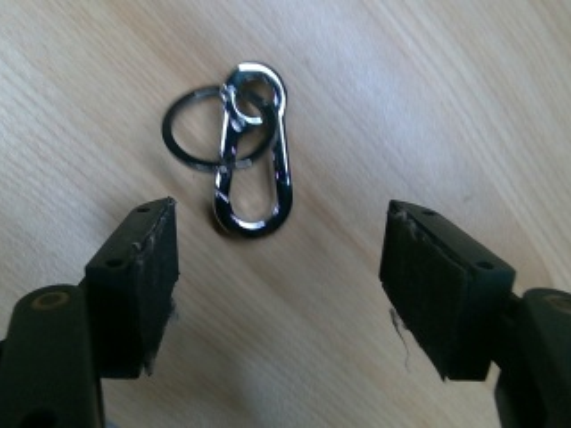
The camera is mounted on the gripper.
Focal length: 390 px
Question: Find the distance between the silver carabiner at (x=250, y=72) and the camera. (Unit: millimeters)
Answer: 109 millimeters.

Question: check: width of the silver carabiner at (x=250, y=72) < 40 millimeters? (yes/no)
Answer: Yes.

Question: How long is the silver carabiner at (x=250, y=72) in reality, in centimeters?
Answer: 4.9 centimeters.

